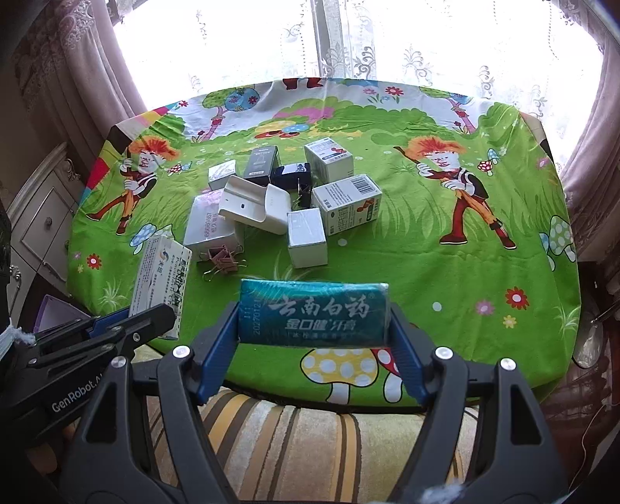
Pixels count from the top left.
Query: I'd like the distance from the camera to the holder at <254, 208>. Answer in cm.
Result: 27.6 centimetres.
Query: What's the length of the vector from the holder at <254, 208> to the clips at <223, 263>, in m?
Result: 0.077 metres.
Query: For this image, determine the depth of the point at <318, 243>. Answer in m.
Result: 0.214 metres.
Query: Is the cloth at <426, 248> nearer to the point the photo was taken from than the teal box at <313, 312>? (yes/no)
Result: No.
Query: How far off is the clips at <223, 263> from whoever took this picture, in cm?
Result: 23.4 centimetres.
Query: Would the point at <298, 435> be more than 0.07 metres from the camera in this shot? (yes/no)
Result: Yes.
